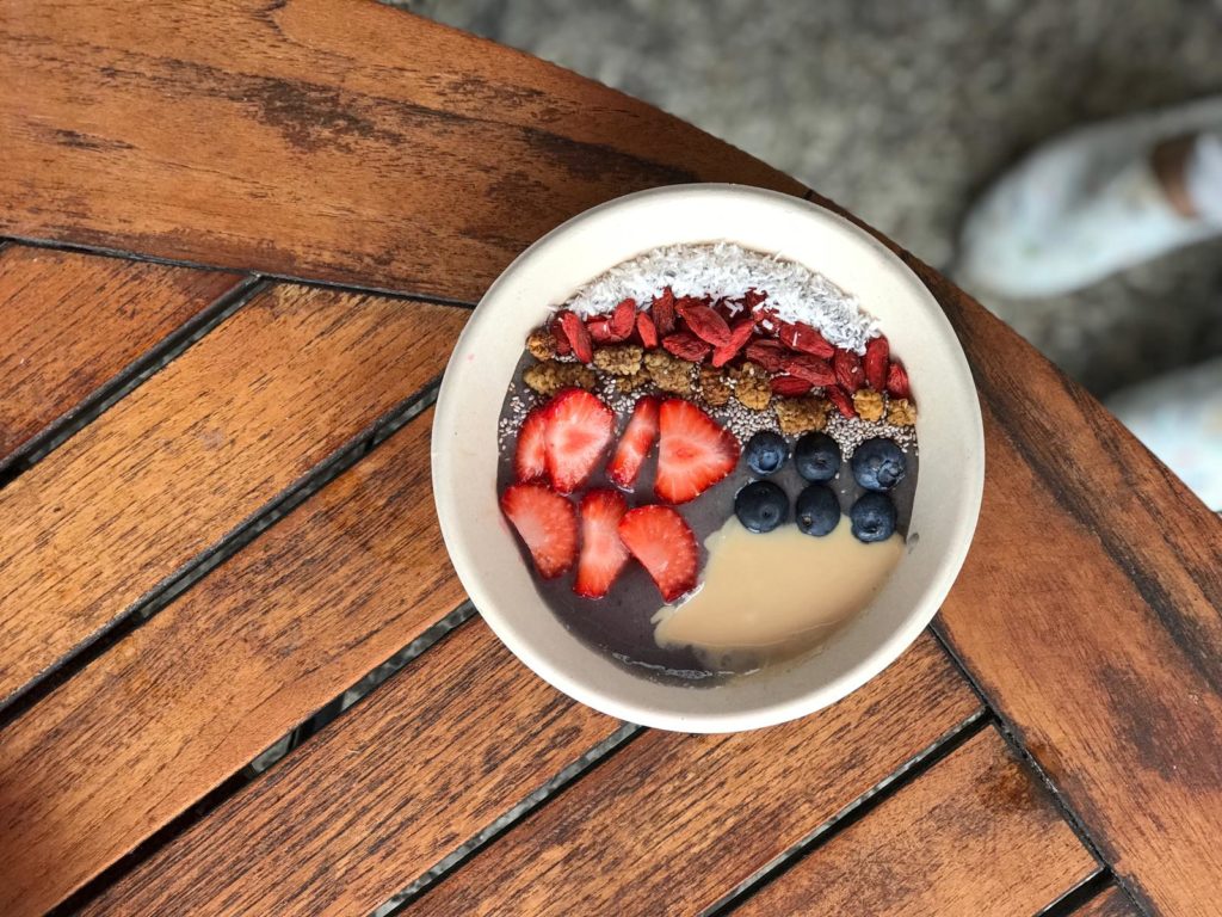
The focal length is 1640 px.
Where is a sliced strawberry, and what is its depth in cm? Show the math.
Position in the image: (575, 438)
Endpoints: (565, 493), (586, 392)
Size in pixels = √((586 − 565)² + (493 − 392)²) = 103 px
True size ≈ 3.0 cm
Distance from the camera = focal length × true size / size in pixels = 1640 × 3.0 / 103 = 47.8 cm
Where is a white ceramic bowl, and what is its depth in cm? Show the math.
Position in the image: (584, 263)
Endpoints: (433, 439), (980, 463)
Size in pixels = √((980 − 433)² + (463 − 439)²) = 548 px
True size ≈ 15.4 cm
Distance from the camera = focal length × true size / size in pixels = 1640 × 15.4 / 548 = 46.1 cm
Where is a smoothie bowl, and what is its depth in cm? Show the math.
Position in the image: (707, 459)
Endpoints: (433, 454), (980, 463)
Size in pixels = √((980 − 433)² + (463 − 454)²) = 547 px
True size ≈ 15.9 cm
Distance from the camera = focal length × true size / size in pixels = 1640 × 15.9 / 547 = 47.7 cm
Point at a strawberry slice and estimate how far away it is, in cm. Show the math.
Position in the image: (600, 543)
Endpoints: (594, 598), (606, 491)
Size in pixels = √((606 − 594)² + (598 − 491)²) = 108 px
True size ≈ 3.2 cm
Distance from the camera = focal length × true size / size in pixels = 1640 × 3.2 / 108 = 48.6 cm
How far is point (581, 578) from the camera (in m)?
0.483
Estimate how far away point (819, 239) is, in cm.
46.0
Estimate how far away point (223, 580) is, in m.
0.500
